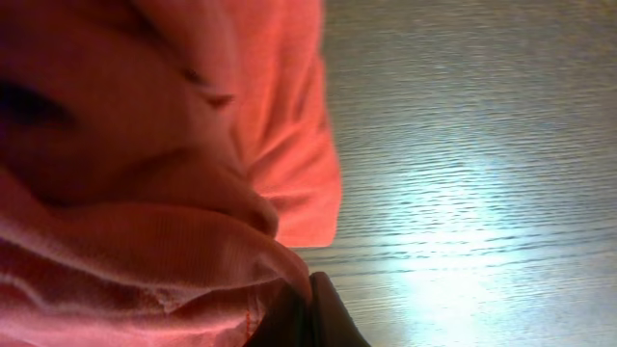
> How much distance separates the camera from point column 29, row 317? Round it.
Point column 29, row 317 sits about 0.11 meters away.
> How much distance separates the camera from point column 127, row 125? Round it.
Point column 127, row 125 sits about 0.11 meters away.
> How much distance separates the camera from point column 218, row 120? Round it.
Point column 218, row 120 sits about 0.12 meters away.
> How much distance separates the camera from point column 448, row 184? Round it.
Point column 448, row 184 sits about 0.16 meters away.
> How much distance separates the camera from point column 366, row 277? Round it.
Point column 366, row 277 sits about 0.19 meters away.
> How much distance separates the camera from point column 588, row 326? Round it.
Point column 588, row 326 sits about 0.22 meters away.
